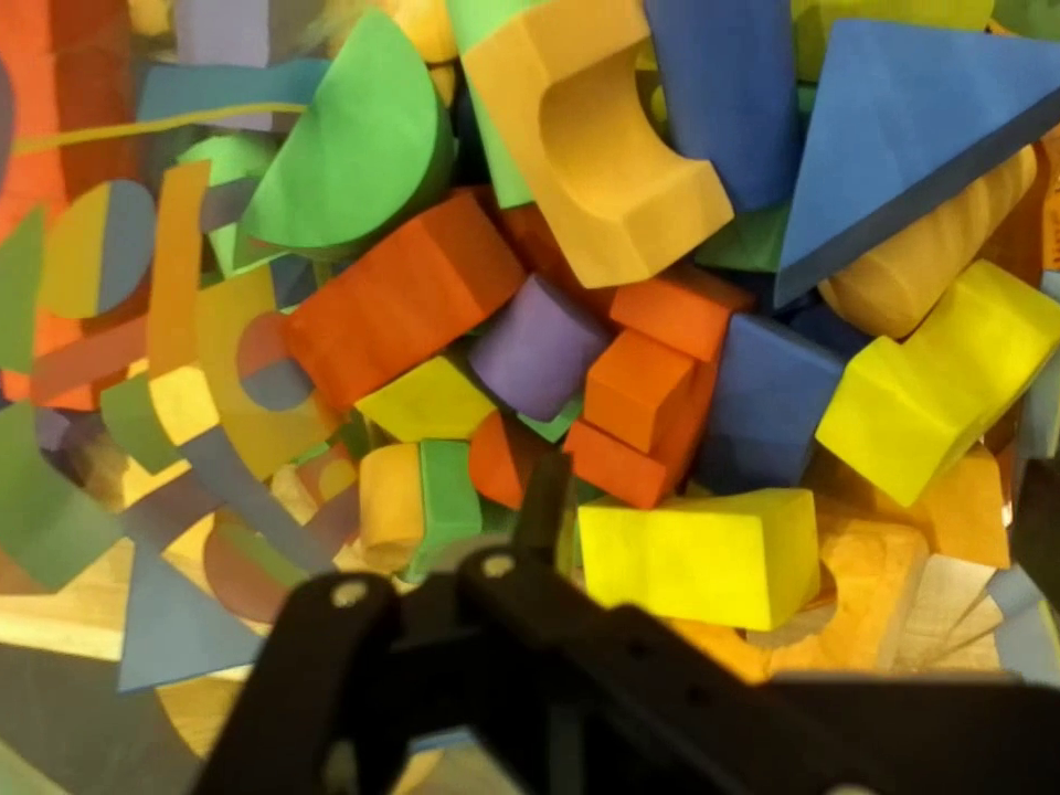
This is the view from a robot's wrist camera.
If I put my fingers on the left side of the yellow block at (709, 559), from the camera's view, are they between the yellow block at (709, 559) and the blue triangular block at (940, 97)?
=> no
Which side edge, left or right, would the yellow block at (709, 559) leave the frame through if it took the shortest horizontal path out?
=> right
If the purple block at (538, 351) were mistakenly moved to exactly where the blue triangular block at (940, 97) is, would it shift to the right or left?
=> right
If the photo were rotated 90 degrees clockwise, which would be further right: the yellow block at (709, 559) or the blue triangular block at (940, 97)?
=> the blue triangular block
